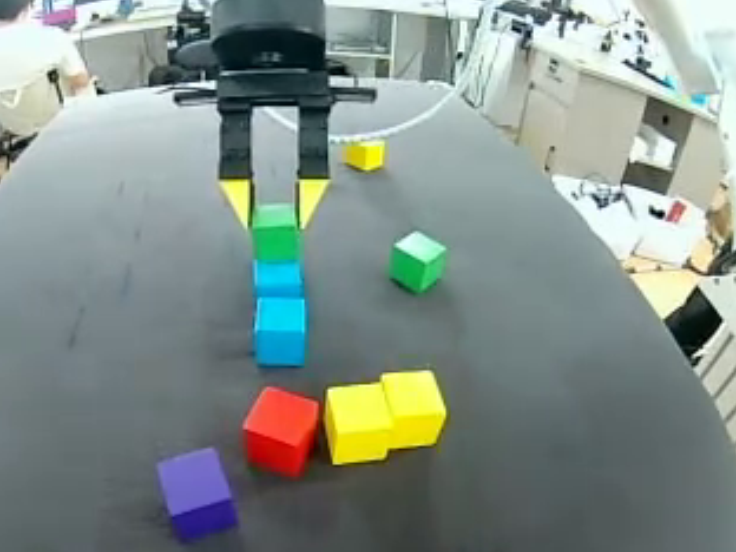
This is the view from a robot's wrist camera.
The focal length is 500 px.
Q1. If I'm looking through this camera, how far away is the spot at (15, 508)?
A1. The spot at (15, 508) sits about 19.5 centimetres away.

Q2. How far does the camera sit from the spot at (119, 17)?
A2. I'd say 214.2 centimetres.

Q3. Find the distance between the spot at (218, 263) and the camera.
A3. About 38.5 centimetres from the camera.

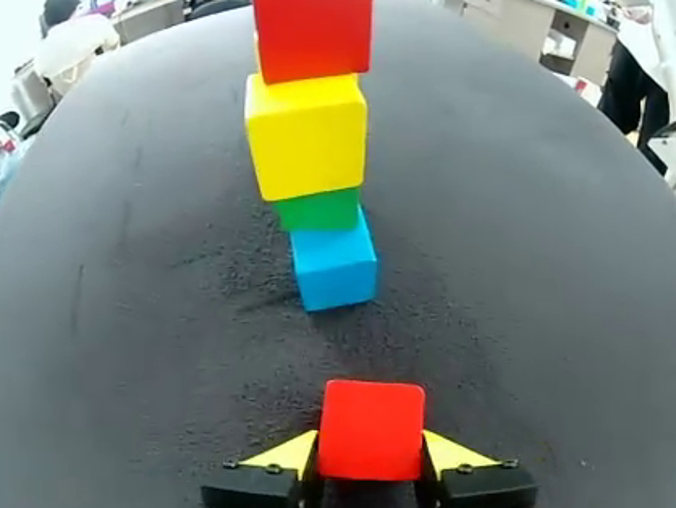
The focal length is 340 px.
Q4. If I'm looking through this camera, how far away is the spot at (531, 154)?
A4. The spot at (531, 154) sits about 21.8 centimetres away.

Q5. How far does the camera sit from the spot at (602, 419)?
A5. I'd say 10.6 centimetres.

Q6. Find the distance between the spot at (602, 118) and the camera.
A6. About 27.9 centimetres from the camera.

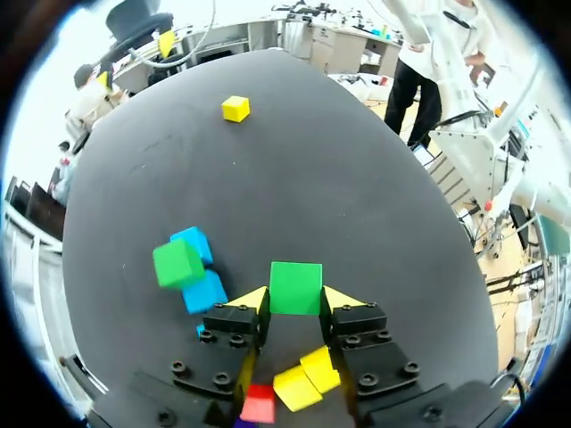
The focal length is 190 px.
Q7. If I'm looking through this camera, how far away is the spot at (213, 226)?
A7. The spot at (213, 226) sits about 18.8 centimetres away.

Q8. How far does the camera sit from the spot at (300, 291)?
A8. I'd say 10.8 centimetres.

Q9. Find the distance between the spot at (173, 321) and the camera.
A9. About 14.3 centimetres from the camera.

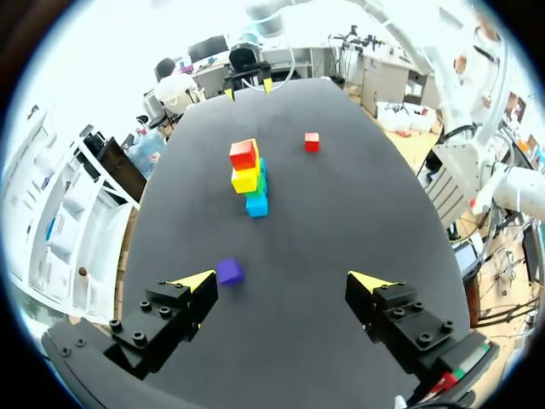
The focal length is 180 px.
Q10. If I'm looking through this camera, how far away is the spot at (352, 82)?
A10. The spot at (352, 82) sits about 211.8 centimetres away.

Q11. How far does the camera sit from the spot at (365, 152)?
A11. I'd say 36.9 centimetres.

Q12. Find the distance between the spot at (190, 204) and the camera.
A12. About 34.8 centimetres from the camera.

